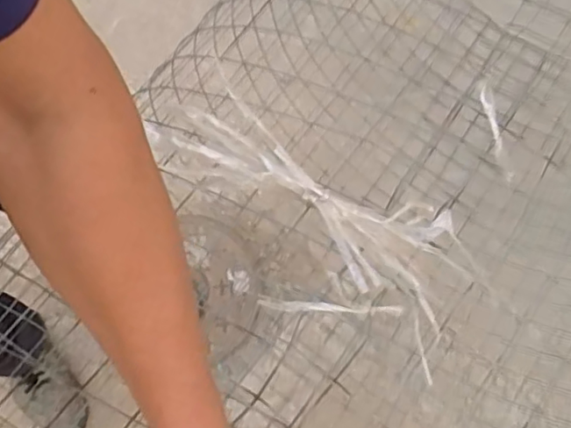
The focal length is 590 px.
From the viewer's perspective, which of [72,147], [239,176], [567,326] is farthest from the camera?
[567,326]

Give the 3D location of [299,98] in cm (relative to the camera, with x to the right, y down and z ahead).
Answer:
(2.8, -23.4, 120.4)

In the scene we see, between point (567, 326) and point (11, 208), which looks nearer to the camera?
point (11, 208)

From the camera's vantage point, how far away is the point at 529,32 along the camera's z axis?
2.150 ft

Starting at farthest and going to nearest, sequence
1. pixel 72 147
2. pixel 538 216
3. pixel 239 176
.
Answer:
pixel 538 216
pixel 239 176
pixel 72 147

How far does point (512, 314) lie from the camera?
1.07 m

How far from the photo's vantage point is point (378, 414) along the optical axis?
3.576 ft

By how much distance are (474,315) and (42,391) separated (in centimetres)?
78.7

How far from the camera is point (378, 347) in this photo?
1.13 meters

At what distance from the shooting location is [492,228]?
3.890 feet

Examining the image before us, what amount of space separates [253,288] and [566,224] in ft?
2.02

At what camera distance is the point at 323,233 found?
118.5cm

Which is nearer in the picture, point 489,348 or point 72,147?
point 72,147

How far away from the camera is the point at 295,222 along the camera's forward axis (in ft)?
3.90

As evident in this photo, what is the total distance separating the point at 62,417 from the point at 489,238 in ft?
2.84

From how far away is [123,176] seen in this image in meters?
0.29

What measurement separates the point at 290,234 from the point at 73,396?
499mm

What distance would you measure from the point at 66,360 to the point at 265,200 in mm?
478

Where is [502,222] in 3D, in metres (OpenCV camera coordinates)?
(0.429, 0.016, 1.177)

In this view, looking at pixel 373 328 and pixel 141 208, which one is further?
pixel 373 328

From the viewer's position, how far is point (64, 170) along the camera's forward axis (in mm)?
283

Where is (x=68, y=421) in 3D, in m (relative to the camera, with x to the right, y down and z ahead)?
(-0.381, 0.364, 1.040)

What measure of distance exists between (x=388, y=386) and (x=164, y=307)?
2.854ft
